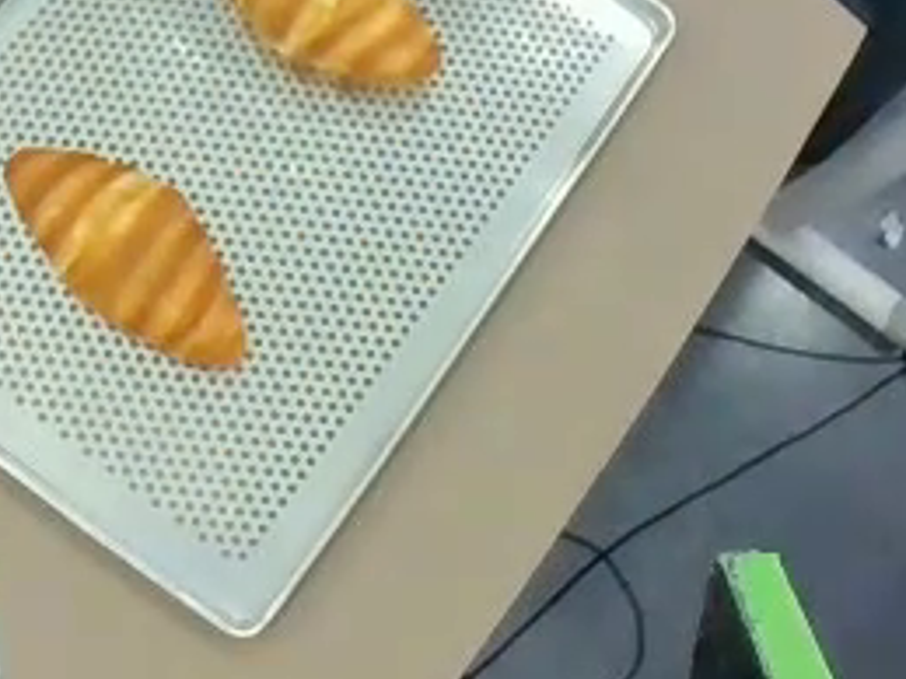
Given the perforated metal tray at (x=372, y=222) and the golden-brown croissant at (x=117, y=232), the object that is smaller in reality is the golden-brown croissant.
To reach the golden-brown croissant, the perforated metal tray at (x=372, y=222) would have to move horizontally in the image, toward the left.
